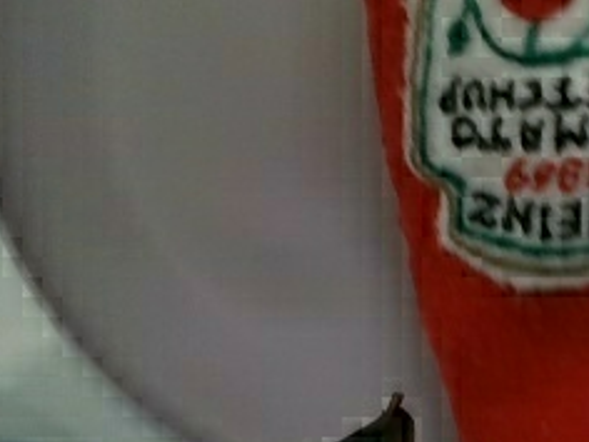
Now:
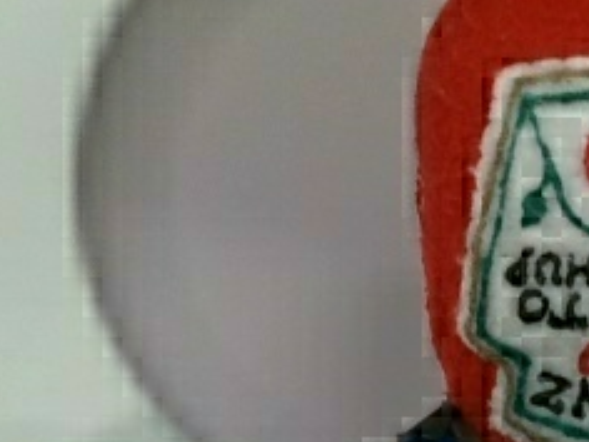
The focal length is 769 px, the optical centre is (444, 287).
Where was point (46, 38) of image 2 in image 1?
out of view
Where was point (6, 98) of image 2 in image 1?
out of view
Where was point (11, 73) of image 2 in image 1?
out of view
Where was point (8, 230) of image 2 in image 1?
out of view
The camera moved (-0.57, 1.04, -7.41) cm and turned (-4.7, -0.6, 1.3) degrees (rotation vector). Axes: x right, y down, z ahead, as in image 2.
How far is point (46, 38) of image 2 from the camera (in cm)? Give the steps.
Same point in image 1: out of view, so can't triangulate
Estimated depth ≈ 26.1 cm
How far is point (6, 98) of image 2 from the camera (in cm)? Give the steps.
Same point in image 1: out of view, so can't triangulate
Estimated depth ≈ 26.3 cm
